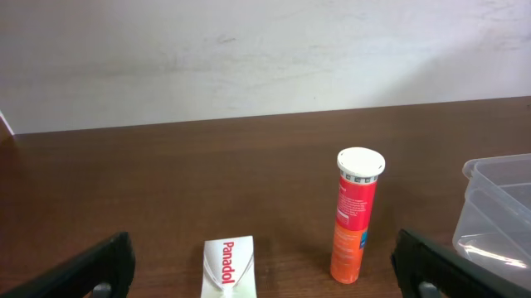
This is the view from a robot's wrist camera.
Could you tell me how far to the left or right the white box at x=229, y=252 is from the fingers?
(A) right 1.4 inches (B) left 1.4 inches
(B)
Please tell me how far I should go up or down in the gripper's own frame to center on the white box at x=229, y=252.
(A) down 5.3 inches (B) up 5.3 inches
(A)
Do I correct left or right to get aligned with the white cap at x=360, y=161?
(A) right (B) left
(A)
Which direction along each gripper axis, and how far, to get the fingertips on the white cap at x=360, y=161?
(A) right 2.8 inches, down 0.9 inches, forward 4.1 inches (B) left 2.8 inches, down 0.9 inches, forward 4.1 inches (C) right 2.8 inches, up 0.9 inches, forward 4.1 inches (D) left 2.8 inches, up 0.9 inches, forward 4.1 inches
(A)
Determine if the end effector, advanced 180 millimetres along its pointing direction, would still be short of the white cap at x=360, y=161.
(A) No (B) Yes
(A)
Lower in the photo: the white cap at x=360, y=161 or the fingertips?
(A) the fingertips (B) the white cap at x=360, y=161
(A)
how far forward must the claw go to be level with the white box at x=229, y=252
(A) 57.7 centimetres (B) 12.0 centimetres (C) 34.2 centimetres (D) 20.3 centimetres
(B)
